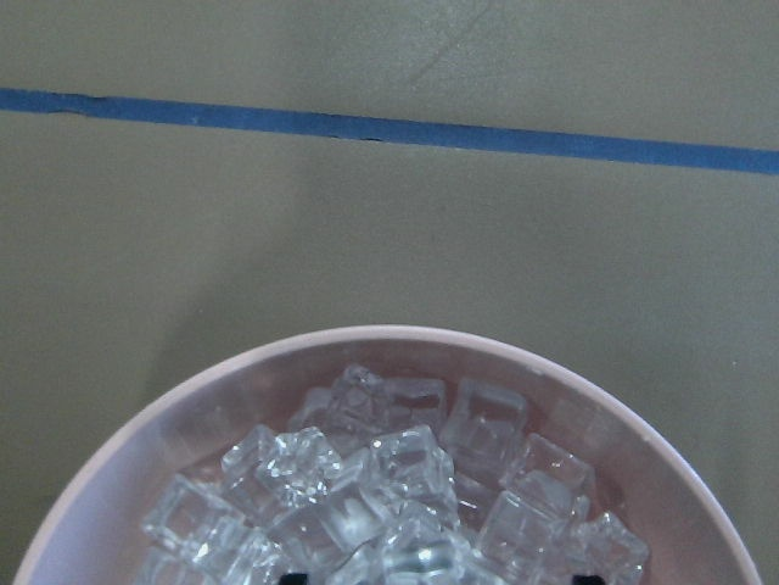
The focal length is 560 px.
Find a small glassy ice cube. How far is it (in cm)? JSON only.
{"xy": [482, 429], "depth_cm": 18.9}
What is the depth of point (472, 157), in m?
0.24
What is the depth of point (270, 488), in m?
0.19
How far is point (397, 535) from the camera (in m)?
0.17
